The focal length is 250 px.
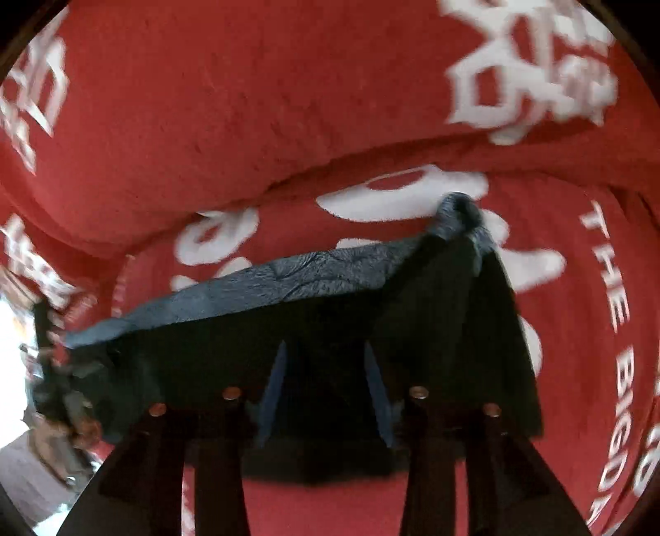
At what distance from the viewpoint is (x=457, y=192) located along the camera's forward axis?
153 mm

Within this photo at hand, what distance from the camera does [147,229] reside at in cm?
26.2

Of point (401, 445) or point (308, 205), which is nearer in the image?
point (401, 445)

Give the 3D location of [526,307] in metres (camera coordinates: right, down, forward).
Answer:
(0.135, 0.018, 0.129)

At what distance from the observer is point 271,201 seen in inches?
8.49

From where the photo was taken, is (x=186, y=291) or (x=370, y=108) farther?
(x=186, y=291)

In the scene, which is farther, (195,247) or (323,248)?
(195,247)

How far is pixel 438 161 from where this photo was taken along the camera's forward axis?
0.558 feet

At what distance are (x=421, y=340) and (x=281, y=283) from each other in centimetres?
9.8

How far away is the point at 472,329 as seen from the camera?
13.0 centimetres

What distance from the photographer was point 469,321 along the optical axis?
0.132 m

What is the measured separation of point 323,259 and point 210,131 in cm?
11.4

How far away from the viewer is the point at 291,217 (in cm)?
20.5

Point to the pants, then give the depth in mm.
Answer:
(453, 330), 130 mm

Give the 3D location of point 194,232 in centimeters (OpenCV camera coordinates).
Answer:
(-15.3, -5.7, 26.9)

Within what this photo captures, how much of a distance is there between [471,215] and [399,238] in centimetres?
5.3

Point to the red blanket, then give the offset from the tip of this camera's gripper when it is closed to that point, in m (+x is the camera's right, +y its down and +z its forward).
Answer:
(206, 123), offset (-0.075, -0.135, -0.005)

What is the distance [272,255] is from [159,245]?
0.695ft

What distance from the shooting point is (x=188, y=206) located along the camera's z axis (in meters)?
0.213
